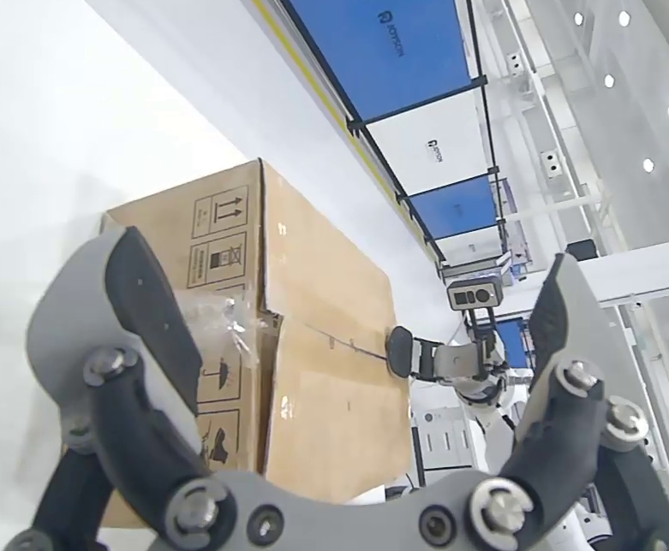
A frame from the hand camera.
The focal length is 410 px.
- Range to the point at (668, 233), in centimetres?
= 553
- Compare the point at (561, 8) with the point at (37, 225): which one is closer to the camera?
= point at (37, 225)
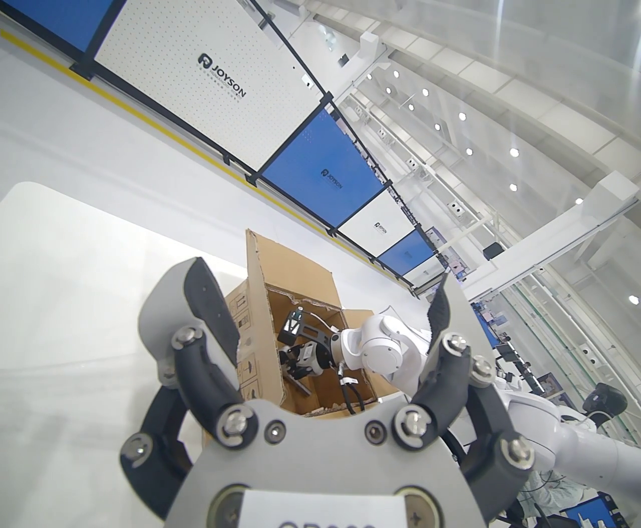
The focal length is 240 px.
- Range to the point at (397, 158), in centimetres?
= 650
- Compare the point at (544, 277) with the point at (472, 29): which one is closer to the camera?
= point at (472, 29)
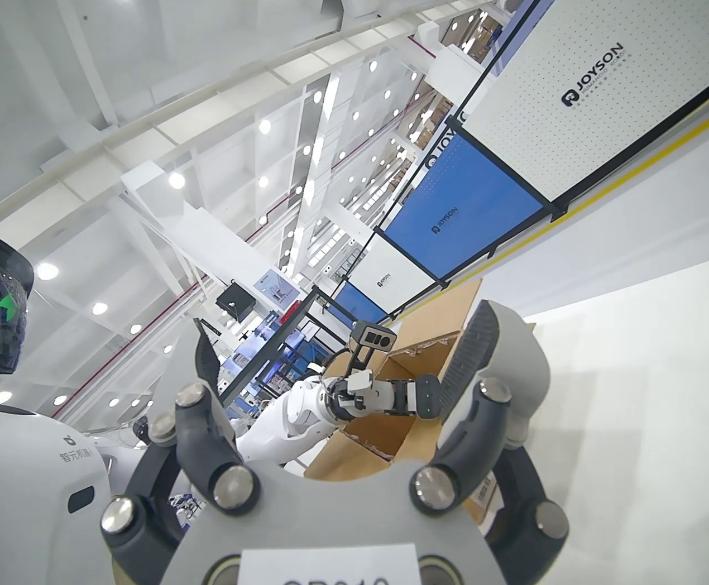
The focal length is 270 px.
- Range to the point at (552, 41), in centimetres?
= 144
- Compare the point at (558, 398) with the point at (283, 58): which one is closer to the camera?
= point at (558, 398)
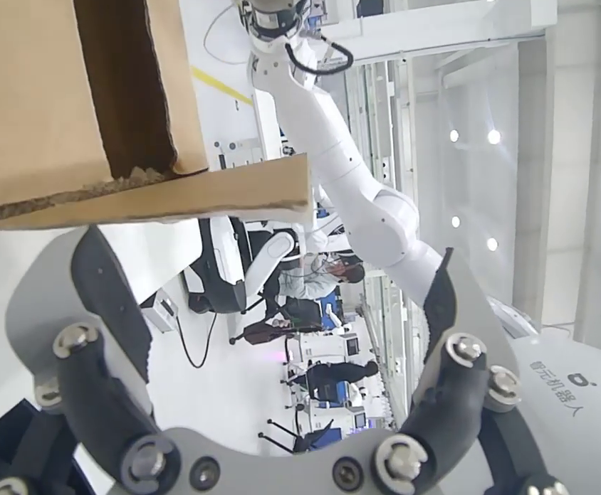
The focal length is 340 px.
- Range to the point at (154, 248), in centimetres?
= 57
- Compare the point at (542, 390) with the point at (249, 301): which one is closer to the camera?
= point at (542, 390)
